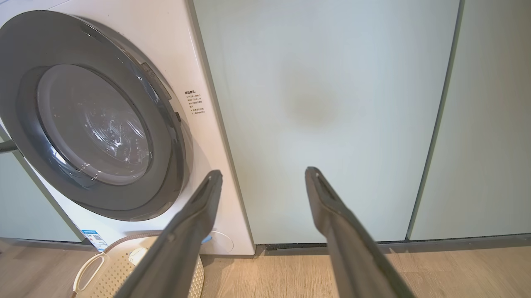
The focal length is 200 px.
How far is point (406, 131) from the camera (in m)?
0.391
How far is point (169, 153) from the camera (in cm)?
42.3
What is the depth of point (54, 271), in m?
0.717
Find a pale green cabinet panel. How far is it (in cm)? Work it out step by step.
Location: (332, 123)
Opposite edges: (223, 121), (435, 121)
Apparent span = 435 - 223 = 212 px
Actual span ~ 41.2 cm
Distance from the camera = focal length * actual span / apparent span = 200 * 41.2 / 212 = 38.9 cm
